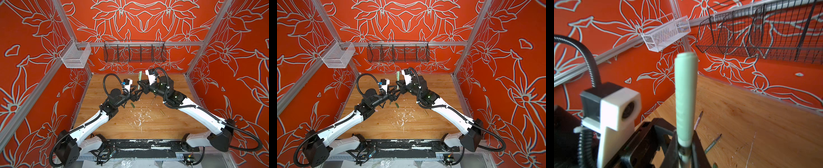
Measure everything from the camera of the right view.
How far into the scene is the light green pen cap @ column 685, row 94, counting from the camera (inches)? 2 in
Which is the more faraway one, the surface at column 731, row 128 or the pale pink pen @ column 698, row 120? The pale pink pen @ column 698, row 120
Which is at a greater distance from the camera, the surface at column 637, row 159 or the dark green pen @ column 712, row 143? The dark green pen @ column 712, row 143
By what amount is the surface at column 659, row 54 deeper than the surface at column 750, row 117 (inches)? 7 in
Is the surface at column 720, row 72 nearer to the point the photo was taken from than the surface at column 595, row 110? No
Has the surface at column 724, row 84 got more than 50 in of space between it and the camera? No
